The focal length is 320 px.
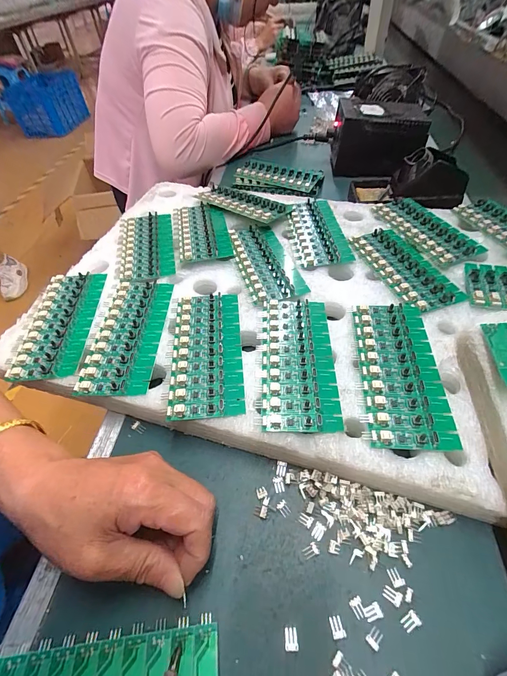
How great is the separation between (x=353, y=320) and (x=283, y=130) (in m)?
0.60

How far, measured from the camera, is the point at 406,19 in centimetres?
155.1

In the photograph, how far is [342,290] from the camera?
1.127 ft

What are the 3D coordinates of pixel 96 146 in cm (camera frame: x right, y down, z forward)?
(-38.9, -47.5, 79.8)

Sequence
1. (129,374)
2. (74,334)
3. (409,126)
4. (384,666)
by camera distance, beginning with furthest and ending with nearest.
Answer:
(409,126) > (74,334) > (129,374) > (384,666)

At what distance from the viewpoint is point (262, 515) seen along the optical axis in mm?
235

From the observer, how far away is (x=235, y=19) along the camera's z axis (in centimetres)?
66.4

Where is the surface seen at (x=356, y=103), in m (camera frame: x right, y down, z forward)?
(0.183, -0.415, 0.571)

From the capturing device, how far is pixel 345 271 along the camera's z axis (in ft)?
1.19

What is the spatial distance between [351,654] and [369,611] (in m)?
0.02

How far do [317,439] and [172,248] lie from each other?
284 millimetres

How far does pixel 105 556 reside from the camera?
0.607 feet

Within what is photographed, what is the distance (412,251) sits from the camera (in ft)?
1.21

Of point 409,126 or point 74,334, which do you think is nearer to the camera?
point 74,334

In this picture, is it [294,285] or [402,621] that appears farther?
[294,285]

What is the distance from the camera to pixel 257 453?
10.47 inches

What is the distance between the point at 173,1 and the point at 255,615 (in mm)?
811

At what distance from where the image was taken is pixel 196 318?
0.32m

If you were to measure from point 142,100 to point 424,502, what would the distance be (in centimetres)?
80.3

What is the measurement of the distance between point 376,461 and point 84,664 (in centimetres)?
21.6

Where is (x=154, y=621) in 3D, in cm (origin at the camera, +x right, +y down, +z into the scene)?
(-6.3, 17.9, 20.3)

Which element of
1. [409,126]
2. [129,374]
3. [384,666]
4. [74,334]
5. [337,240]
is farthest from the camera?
[409,126]

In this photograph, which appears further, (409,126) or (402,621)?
(409,126)
